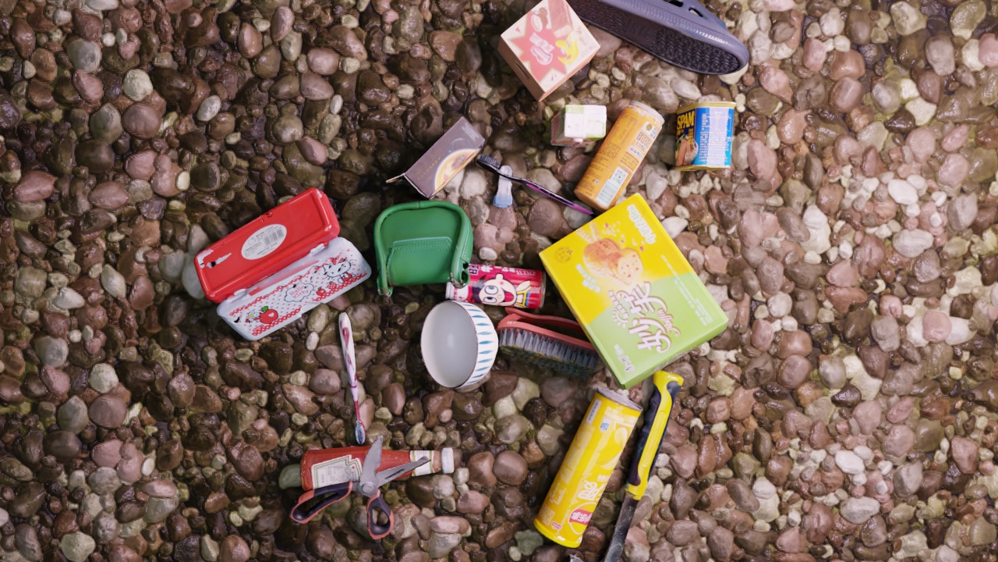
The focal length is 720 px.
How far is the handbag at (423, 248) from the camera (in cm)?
93.1
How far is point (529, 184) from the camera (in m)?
0.972
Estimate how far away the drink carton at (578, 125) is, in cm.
93.0
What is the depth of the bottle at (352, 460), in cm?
98.4
